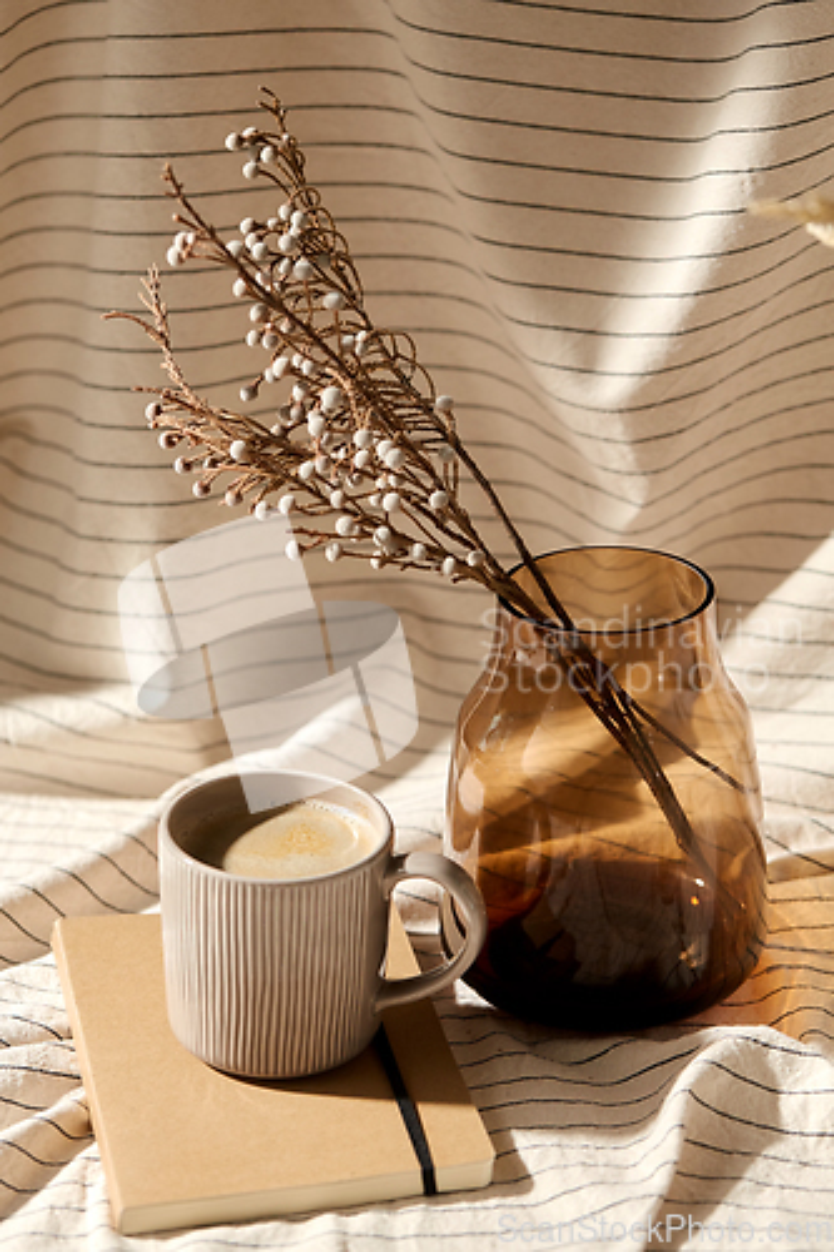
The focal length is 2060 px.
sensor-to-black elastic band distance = 73.8 centimeters
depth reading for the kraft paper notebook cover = 72.6 centimeters
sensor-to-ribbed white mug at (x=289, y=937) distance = 71.3 centimeters
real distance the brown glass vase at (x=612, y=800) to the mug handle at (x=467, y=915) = 6.9 centimeters
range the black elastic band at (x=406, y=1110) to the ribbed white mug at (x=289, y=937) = 8.1 centimeters
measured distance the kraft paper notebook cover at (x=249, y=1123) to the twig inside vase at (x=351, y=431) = 24.6 centimeters
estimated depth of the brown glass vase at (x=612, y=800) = 76.2 centimeters
